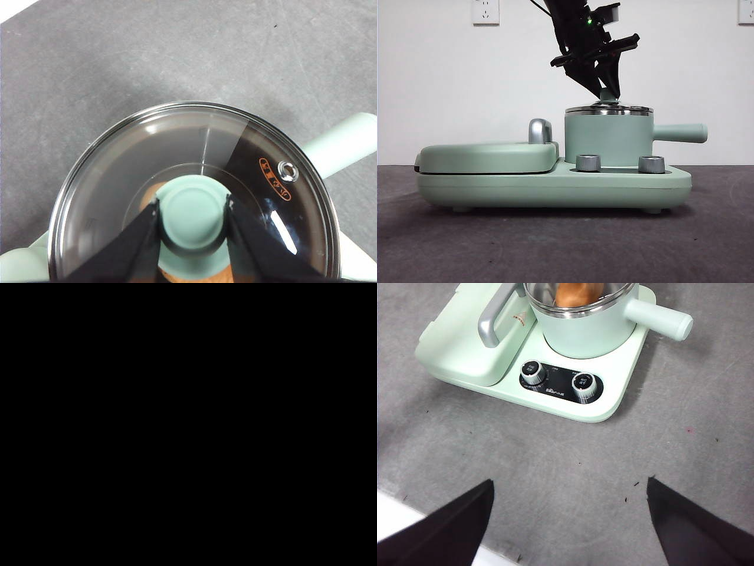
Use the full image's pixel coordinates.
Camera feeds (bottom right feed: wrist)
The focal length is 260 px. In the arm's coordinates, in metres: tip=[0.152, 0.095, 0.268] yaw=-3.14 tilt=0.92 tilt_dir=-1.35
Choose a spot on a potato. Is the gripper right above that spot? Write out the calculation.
Potato: at (576, 293)
Where the gripper would land: (623, 543)
Gap right in the image ≈ -0.022 m
Gap up in the image ≈ 0.290 m
Image right, in the arm's axes = (cos(yaw), sin(yaw)) = (cos(-3.14), sin(-3.14)) = (-1.000, -0.002)
Image up, in the arm's axes = (-sin(yaw), cos(yaw)) = (0.002, -1.000)
Move = gap right × image right + gap up × image up = -0.022 × (-1.000, -0.002) + 0.290 × (0.002, -1.000) = (0.023, -0.290) m
New position = tip + move = (0.152, 0.095) + (0.023, -0.290) = (0.175, -0.195) m
Distance to move = √(0.023² + (-0.290)²) = 0.291 m
Lined up (within 0.02 m)? 0.291 ≥ 0.02, so no
